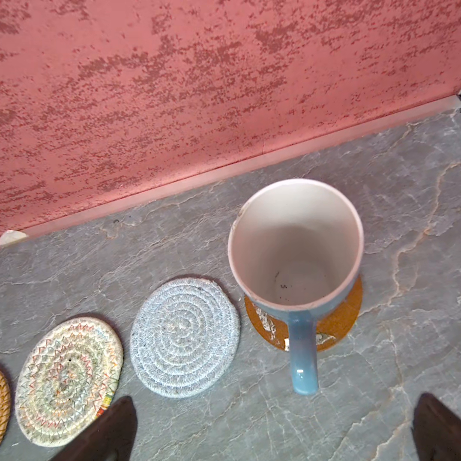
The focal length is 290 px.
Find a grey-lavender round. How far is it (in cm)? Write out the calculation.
Location: (185, 336)
Opposite edges: (148, 296), (218, 379)
Apparent size = sqrt((218 - 148)**2 + (379 - 296)**2) = 109 px
Actual size ~ 10.7 cm
Depth = focal length * actual size / apparent size = 290 * 10.7 / 109 = 28.5 cm
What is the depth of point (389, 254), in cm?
28.1
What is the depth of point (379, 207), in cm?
30.2
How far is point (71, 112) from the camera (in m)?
0.270
